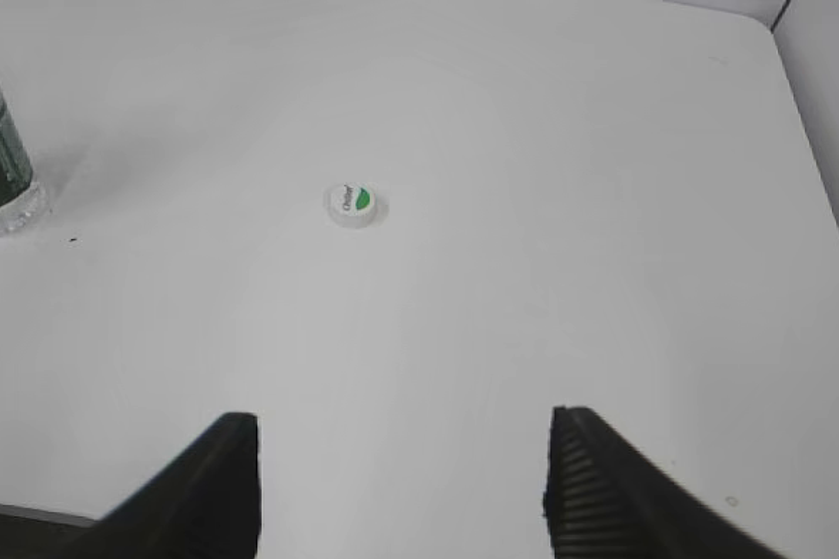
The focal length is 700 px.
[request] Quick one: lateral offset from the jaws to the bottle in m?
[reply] Left 0.225 m
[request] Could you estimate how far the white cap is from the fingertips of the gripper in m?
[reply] 0.346 m
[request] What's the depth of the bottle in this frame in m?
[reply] 0.401 m
